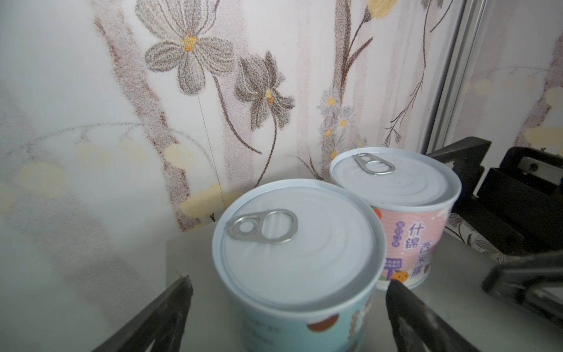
the can at pixel (300, 246) z distance from camera (inches) ... 3
Tool tip up/down in camera frame to the can at pixel (300, 246) ... up
